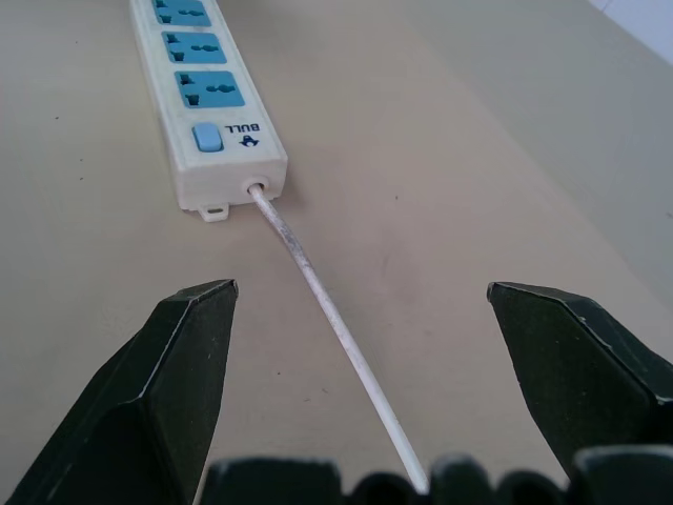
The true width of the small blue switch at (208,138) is 1.3 centimeters.
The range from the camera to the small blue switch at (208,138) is 20.8 centimeters.
